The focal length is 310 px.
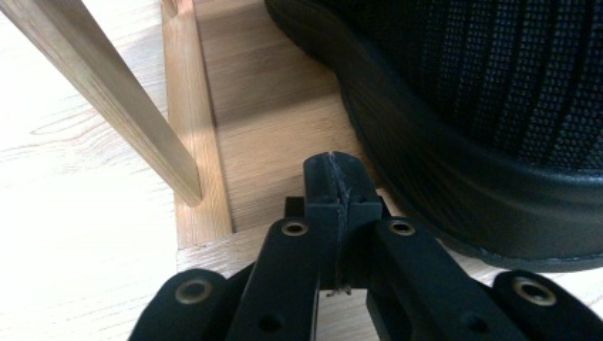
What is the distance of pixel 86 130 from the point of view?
15.6cm

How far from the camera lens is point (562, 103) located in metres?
0.057

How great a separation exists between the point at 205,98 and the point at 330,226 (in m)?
0.104

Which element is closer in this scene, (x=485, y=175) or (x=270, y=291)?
(x=270, y=291)

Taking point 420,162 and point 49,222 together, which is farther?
point 49,222

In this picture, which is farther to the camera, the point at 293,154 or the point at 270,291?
the point at 293,154

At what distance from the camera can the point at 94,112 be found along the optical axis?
162mm

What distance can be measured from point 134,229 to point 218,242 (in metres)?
0.042

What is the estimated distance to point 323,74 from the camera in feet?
0.512

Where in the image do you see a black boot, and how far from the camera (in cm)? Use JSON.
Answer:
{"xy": [489, 107], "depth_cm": 6.7}

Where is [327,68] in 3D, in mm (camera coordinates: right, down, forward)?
(13, -52, 156)

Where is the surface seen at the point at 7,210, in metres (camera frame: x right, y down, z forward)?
(-0.128, 0.018, 0.134)

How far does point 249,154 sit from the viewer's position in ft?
0.437

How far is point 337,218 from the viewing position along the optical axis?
0.074m

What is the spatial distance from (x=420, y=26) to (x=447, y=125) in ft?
0.084

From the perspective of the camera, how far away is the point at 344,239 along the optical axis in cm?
7.6

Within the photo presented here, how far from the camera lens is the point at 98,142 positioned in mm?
150

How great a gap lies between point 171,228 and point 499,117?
0.115m
